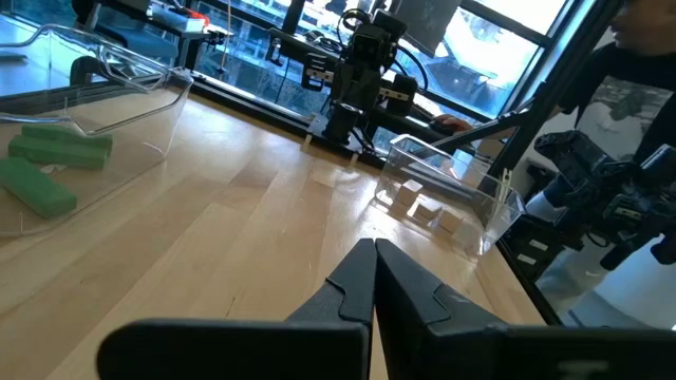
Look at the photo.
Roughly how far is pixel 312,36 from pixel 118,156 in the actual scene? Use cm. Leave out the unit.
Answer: 109.2
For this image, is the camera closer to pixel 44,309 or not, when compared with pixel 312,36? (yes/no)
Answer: Yes
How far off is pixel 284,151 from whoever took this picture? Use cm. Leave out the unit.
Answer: 64.7
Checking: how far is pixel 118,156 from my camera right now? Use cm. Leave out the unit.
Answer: 41.1
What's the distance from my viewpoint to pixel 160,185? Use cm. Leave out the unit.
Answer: 40.3
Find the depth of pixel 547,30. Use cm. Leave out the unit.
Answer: 326.7
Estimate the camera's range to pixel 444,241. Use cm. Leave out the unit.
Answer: 58.2
